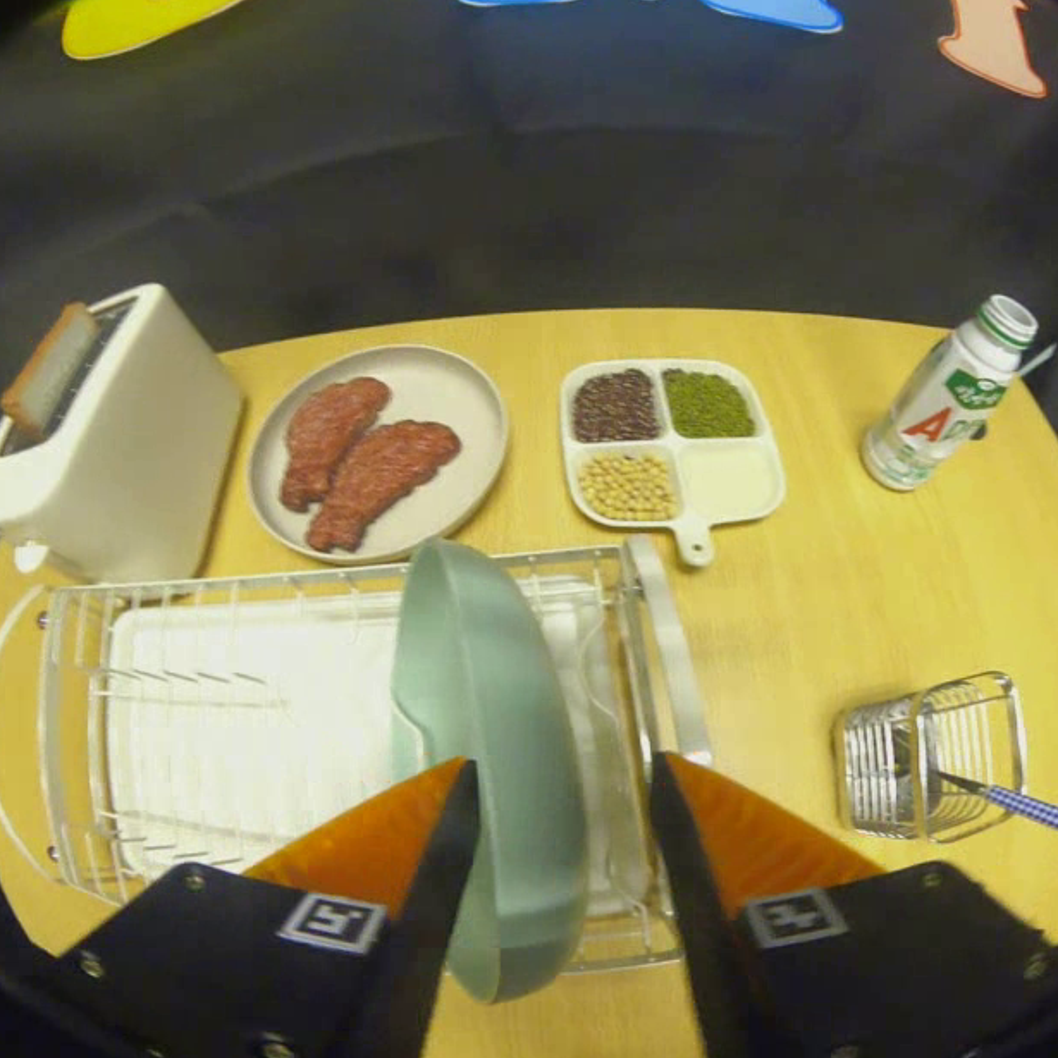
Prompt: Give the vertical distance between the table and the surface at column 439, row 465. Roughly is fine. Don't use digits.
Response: Fifteen millimetres.

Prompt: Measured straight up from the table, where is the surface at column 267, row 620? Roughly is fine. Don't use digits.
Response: Seventeen millimetres.

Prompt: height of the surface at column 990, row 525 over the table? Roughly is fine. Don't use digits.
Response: Zero millimetres.

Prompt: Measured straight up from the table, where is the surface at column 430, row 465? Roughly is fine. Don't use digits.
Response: Nineteen millimetres.

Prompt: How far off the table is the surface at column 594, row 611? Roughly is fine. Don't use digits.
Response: Sixteen millimetres.

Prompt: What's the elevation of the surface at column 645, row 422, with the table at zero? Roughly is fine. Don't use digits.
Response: Fifteen millimetres.

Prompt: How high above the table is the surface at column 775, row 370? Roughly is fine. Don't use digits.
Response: Zero millimetres.

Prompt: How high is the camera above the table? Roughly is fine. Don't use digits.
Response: Three hundred forty-two millimetres.

